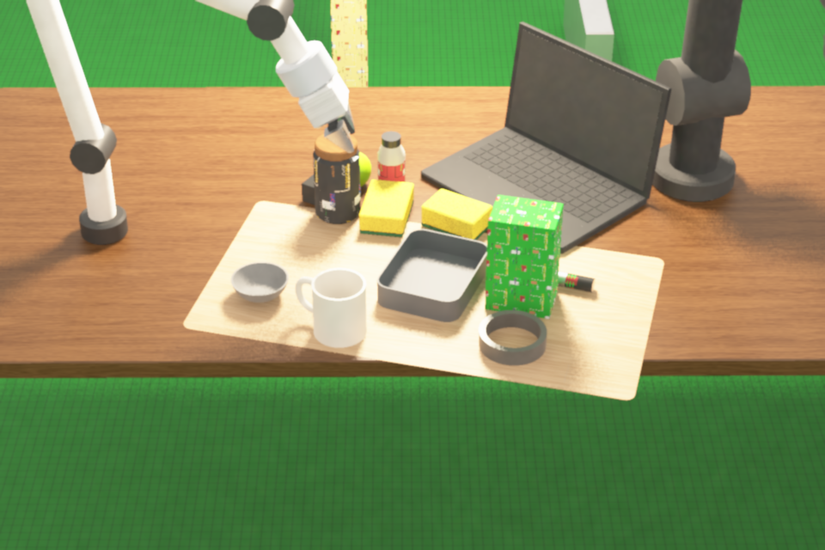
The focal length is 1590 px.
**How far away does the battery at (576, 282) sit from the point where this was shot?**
approximately 2.28 m

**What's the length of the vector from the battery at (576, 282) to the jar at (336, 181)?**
approximately 0.39 m

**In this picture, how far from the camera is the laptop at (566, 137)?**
approximately 2.54 m

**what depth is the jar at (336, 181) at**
approximately 2.37 m

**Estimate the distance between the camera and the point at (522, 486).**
approximately 2.85 m

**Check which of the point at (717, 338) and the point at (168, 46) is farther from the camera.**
the point at (168, 46)

